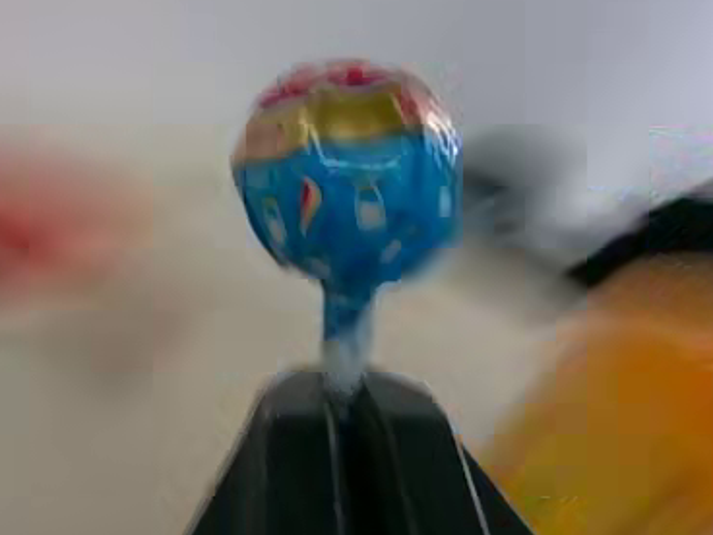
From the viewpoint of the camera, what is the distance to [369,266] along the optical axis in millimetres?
91

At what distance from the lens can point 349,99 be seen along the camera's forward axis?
0.10m

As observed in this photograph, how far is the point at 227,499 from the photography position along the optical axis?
0.07m

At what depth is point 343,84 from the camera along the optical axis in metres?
0.10

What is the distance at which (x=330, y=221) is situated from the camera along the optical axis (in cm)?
8.9

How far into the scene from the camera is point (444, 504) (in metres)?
0.07

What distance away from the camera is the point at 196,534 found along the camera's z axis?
6.5cm

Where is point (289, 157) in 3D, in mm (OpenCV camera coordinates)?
(-8, -13, 91)

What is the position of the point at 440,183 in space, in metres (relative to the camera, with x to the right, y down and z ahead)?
(0.010, -0.010, 0.094)

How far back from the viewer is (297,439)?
0.239 feet

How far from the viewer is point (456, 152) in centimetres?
10.0

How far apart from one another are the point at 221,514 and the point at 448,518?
0.065ft

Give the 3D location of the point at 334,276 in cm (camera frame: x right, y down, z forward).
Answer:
(-0.3, 0.1, 9.1)
